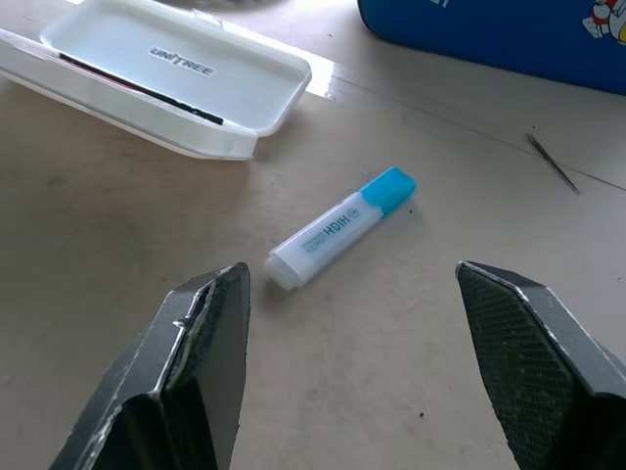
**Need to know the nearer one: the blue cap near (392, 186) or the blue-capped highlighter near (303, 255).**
the blue-capped highlighter

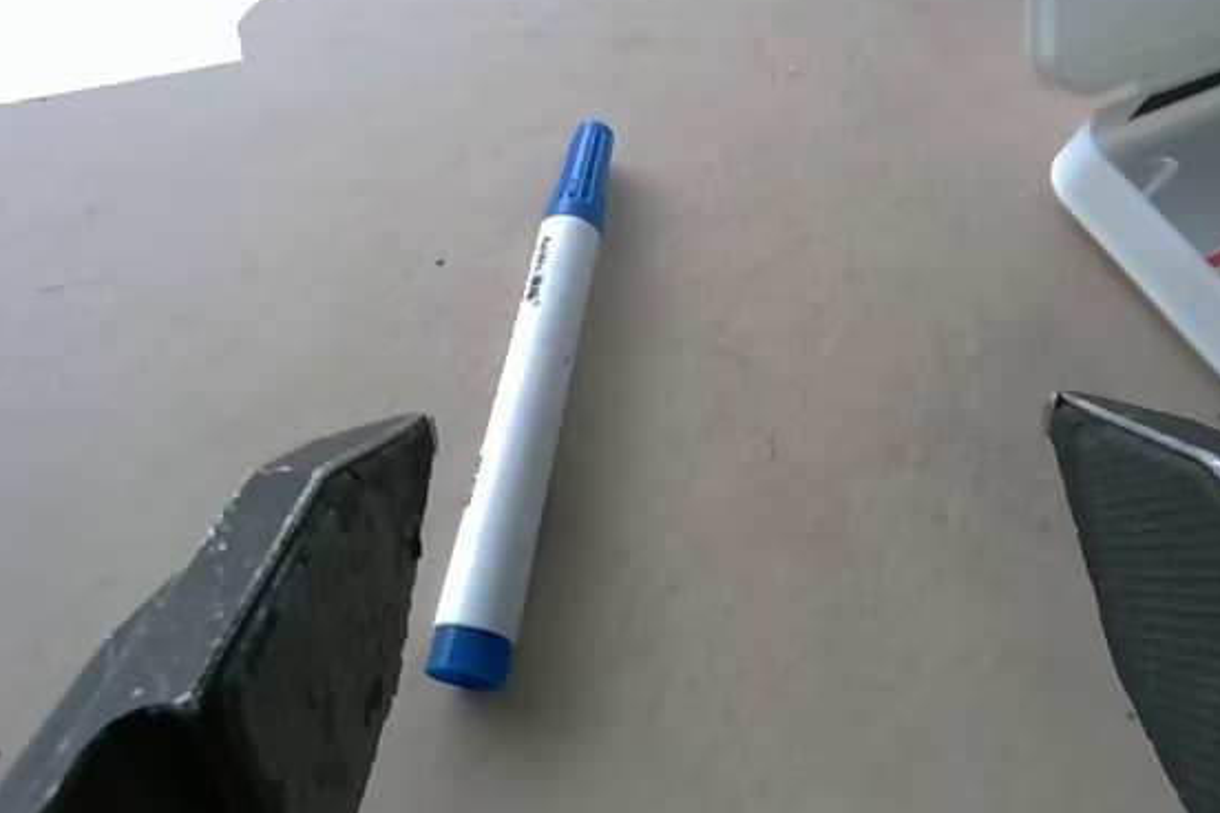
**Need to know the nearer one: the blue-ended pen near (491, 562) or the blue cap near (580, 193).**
the blue-ended pen

